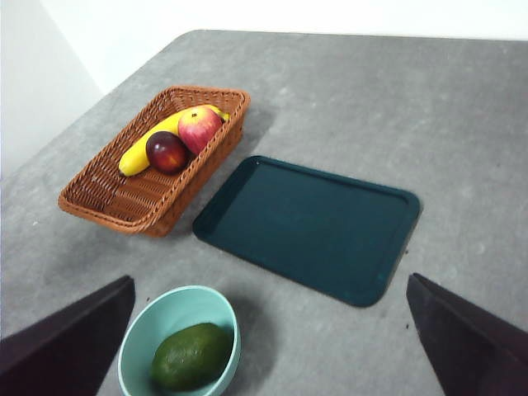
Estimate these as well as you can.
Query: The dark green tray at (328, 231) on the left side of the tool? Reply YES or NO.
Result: NO
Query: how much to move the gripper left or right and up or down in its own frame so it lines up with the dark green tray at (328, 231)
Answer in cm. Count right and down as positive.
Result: 7.1, 13.1
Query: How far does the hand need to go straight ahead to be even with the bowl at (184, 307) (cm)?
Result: 23.0
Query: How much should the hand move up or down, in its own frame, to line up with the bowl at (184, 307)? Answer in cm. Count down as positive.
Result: 18.6
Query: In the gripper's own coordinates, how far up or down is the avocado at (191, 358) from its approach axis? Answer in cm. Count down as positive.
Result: 19.3
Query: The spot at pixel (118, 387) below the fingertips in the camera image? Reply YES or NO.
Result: YES
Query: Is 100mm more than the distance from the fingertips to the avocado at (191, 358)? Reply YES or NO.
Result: NO
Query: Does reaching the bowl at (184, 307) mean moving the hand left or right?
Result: left
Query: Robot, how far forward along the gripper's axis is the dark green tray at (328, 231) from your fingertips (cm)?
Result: 30.3
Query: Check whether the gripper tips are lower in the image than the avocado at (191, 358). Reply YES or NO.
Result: NO
